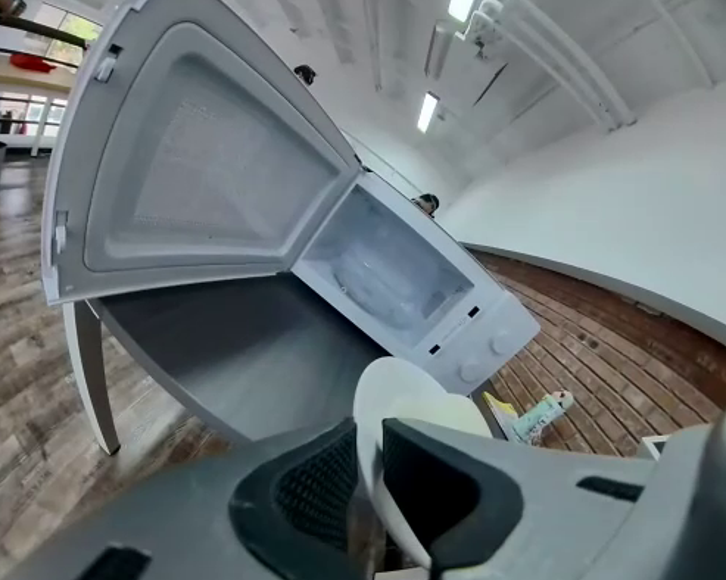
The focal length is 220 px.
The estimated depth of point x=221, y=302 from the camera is 26cm.
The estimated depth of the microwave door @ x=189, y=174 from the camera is 16cm.
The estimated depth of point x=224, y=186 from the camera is 20cm.
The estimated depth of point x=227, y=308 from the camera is 26cm.
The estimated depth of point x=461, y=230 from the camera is 269cm.
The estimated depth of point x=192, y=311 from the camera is 21cm.
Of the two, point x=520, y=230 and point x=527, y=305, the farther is point x=520, y=230.
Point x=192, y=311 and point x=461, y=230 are 298cm apart.
